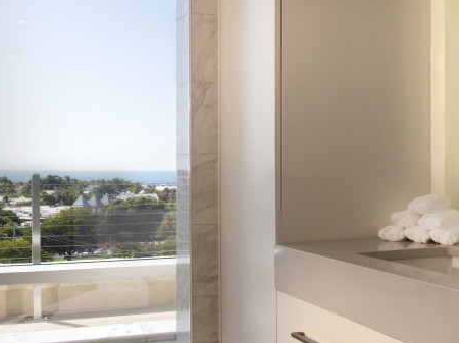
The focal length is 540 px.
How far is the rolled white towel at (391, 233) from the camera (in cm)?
176.6
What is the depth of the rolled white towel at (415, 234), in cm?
170.1
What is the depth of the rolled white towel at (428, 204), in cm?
175.6
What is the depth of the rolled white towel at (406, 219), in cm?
177.4
